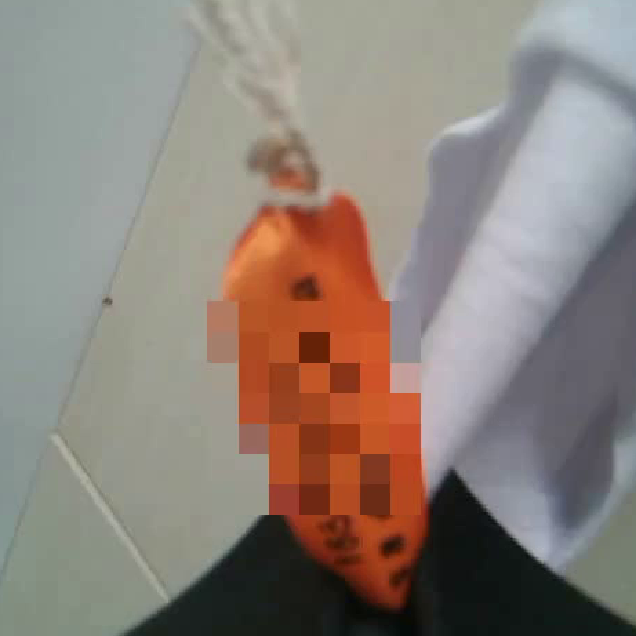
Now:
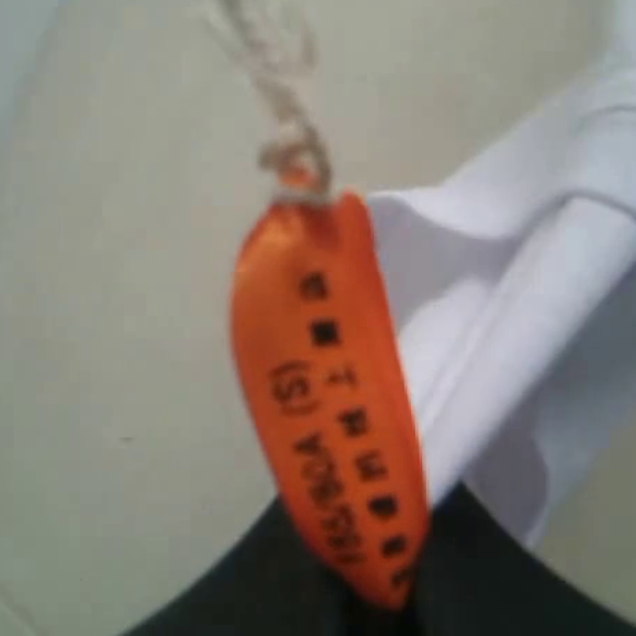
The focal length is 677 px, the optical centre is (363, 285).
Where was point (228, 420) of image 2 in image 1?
hidden
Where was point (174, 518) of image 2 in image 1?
hidden
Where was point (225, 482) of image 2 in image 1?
hidden
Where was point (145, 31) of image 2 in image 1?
out of view
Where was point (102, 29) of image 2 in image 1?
out of view
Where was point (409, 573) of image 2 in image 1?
on the gripper
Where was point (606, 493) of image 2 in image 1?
out of view
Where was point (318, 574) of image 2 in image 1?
on the gripper
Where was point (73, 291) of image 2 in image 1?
hidden
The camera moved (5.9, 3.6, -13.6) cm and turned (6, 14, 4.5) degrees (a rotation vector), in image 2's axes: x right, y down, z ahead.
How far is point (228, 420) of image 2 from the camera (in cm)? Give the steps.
Same point in image 1: hidden, so can't triangulate
Depth ≈ 43.9 cm
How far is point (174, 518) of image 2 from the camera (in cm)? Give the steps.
Same point in image 1: hidden, so can't triangulate
Depth ≈ 45.4 cm
